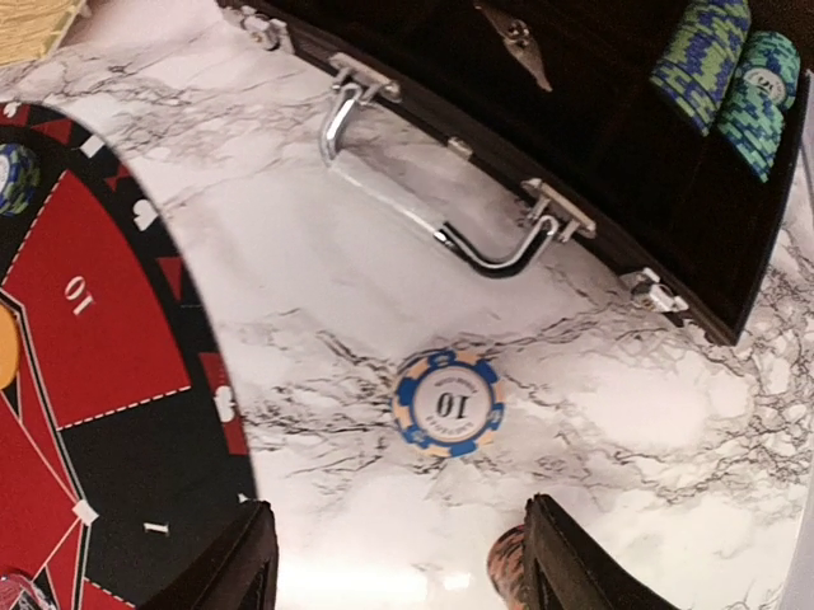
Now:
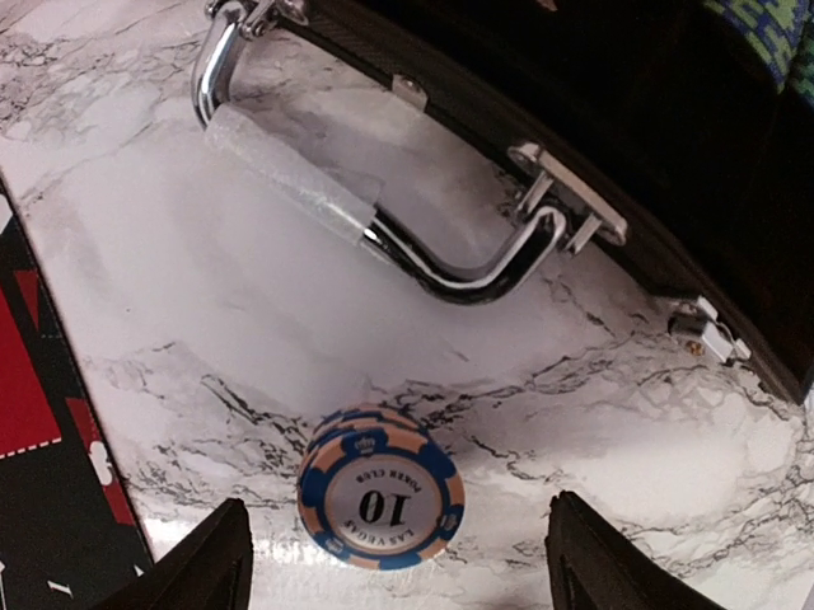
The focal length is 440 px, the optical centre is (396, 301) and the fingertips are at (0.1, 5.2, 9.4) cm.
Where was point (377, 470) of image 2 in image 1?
[449, 377]
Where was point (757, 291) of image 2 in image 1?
[685, 263]
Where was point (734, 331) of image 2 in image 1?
[674, 290]
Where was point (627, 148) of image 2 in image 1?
[592, 179]
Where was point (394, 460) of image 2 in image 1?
[460, 370]
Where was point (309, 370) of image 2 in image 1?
[395, 326]
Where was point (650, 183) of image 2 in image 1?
[607, 199]
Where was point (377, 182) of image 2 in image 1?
[442, 202]
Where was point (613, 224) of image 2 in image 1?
[586, 224]
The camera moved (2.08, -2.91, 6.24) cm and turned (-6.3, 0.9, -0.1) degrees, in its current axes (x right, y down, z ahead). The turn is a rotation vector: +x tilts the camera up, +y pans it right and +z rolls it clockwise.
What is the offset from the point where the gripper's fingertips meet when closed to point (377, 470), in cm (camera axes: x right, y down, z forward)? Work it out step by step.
Same point in image 1: (449, 377)
Lens distortion: small
With the camera's turn undone = (449, 377) rotated by (6.3, -0.9, 0.1) degrees = (441, 328)
Parallax in y = 328 - 470 = -142 px
Pixels from centre = 328 - 301 = 27 px
Depth = (focal length · move down - pixels from centre · move ahead) / parallax = (440 · (-2.91) - 27 · 6.24) / (-142) = (-1280.4 - 168.48) / (-142) = -1448.88 / (-142) = 10.2 cm
Right of the camera ≈ -0.5 cm
Down from the camera ≈ 4.1 cm
From the fingertips = (right, down, depth) - fingertips = (-0.5, 4.1, 10.2) - (0.1, 5.2, 9.4) = (-0.6, -1.1, 0.8) cm
Between the fingers? maybe
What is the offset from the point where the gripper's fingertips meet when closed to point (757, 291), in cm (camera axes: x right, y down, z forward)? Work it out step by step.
Same point in image 1: (685, 263)
Lens distortion: too large to triangulate
Estimated depth ≈ 8.5 cm
Right of the camera ≈ 9.1 cm
Down from the camera ≈ -0.3 cm
From the fingertips = (right, down, depth) - fingertips = (9.1, -0.3, 8.5) - (0.1, 5.2, 9.4) = (9.0, -5.5, -0.9) cm
Between the fingers? no
